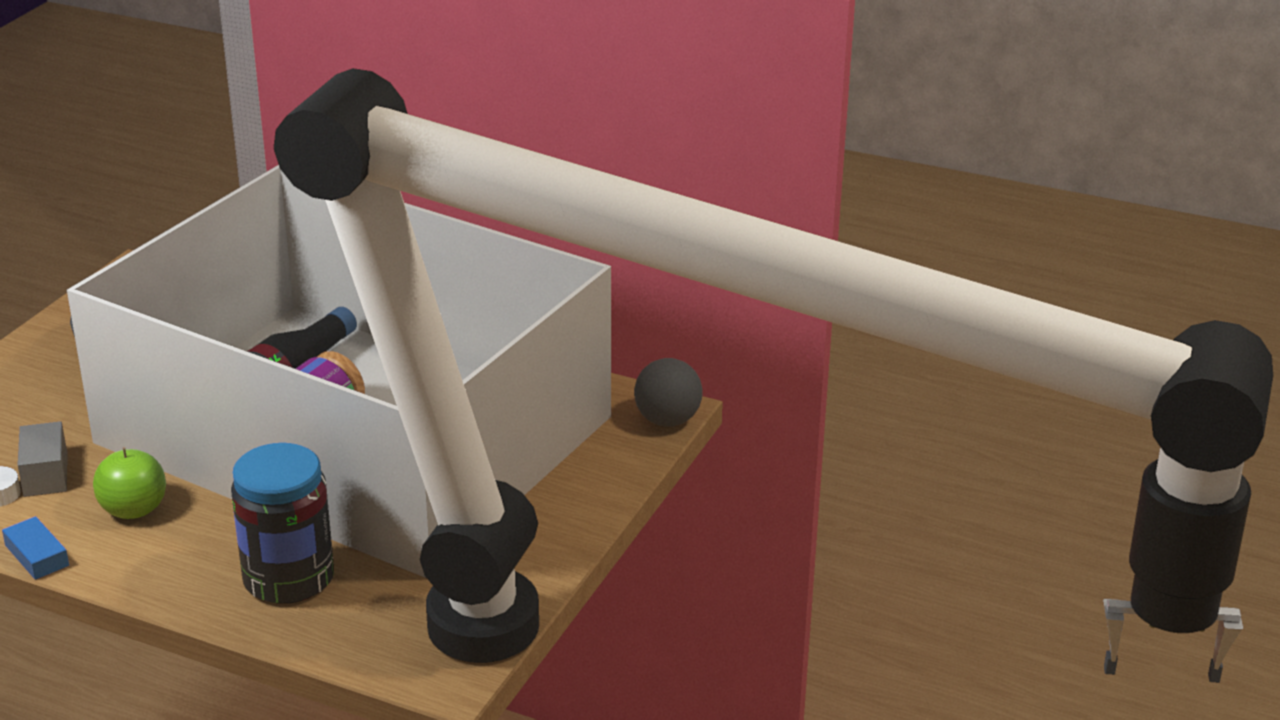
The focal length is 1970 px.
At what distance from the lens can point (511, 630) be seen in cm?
161.5

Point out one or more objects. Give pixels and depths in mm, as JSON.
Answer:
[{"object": "block", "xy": [42, 459], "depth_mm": 1803}, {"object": "ball", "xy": [668, 392], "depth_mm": 1880}]

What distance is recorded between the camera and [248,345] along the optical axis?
2.037 metres

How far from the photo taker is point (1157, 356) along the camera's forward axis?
4.278 feet

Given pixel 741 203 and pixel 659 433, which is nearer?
pixel 659 433

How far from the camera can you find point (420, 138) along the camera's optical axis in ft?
4.642

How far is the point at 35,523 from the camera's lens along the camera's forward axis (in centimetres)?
175.1

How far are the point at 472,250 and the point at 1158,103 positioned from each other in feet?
7.838

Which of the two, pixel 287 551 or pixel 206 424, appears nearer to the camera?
pixel 287 551

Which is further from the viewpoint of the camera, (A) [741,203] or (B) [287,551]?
(A) [741,203]

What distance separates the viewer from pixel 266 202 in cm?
201.1

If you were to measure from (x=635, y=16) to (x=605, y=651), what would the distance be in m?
0.910

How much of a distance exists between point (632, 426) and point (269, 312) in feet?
1.393

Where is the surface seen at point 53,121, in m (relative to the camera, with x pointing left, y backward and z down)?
(1.299, -4.358, -0.528)

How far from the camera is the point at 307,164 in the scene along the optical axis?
1.429 m

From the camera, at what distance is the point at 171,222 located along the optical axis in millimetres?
3967

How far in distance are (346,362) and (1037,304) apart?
2.599ft

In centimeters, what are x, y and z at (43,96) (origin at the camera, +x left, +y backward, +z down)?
(135.5, -446.8, -59.8)
